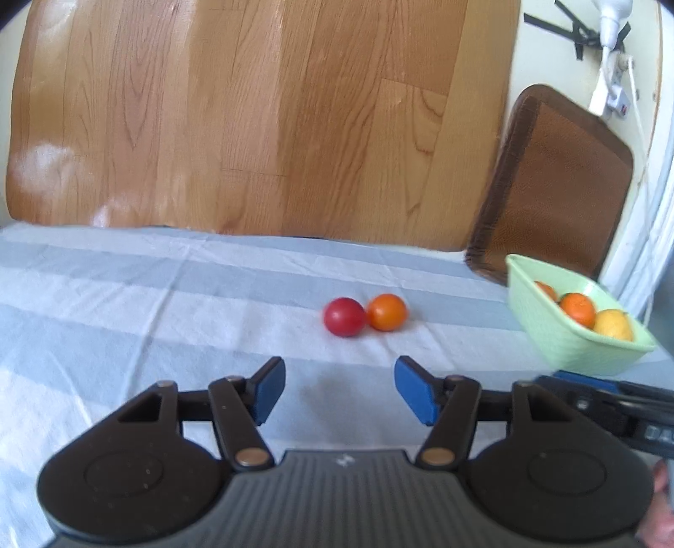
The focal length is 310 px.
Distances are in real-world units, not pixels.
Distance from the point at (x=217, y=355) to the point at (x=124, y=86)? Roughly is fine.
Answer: about 0.37 meters
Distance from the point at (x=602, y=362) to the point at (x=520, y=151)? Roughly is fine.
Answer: about 0.30 meters
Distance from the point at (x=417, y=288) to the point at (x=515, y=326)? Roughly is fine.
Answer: about 0.11 meters
